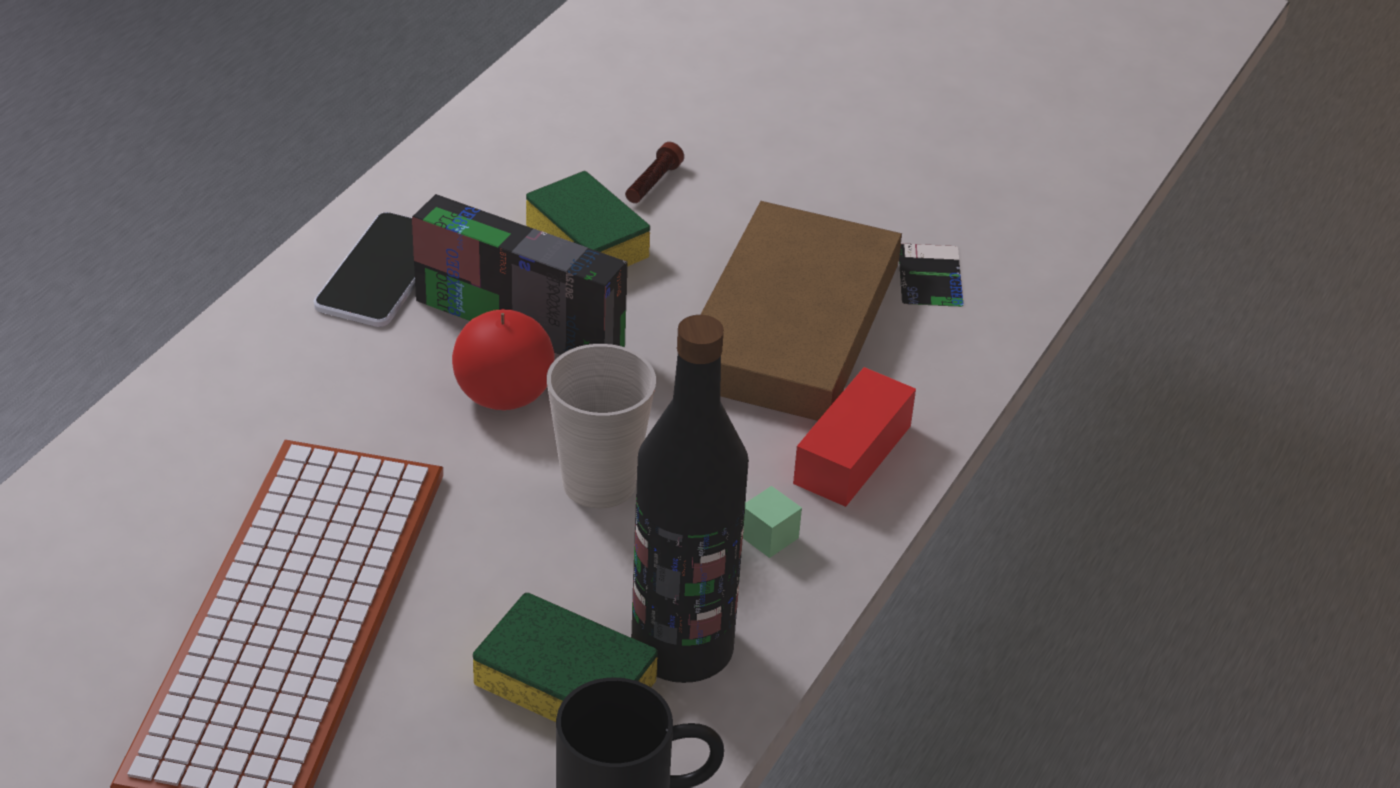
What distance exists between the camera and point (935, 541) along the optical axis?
2766 millimetres

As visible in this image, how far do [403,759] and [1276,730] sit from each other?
4.268ft

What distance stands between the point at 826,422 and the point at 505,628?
1.076 feet

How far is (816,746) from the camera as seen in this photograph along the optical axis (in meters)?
2.517

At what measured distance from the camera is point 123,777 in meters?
1.549

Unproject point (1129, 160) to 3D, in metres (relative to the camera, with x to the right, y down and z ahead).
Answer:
(0.408, -0.222, 2.172)

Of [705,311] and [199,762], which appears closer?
[199,762]

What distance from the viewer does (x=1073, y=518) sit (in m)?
2.807

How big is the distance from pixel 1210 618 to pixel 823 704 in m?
0.486

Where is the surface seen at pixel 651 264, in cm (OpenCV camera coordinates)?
(-4.3, -11.4, 201.9)

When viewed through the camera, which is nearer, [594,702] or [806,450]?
[594,702]

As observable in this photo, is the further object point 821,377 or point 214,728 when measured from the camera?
point 821,377

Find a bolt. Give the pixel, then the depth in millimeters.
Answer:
[655, 171], 2093 millimeters

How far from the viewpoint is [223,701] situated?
160.0 centimetres

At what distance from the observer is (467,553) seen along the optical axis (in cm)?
174.2

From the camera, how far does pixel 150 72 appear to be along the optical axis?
3.446m

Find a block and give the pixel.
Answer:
(854, 436)

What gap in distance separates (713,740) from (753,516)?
0.847 feet

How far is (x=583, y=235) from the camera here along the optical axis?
1.987m
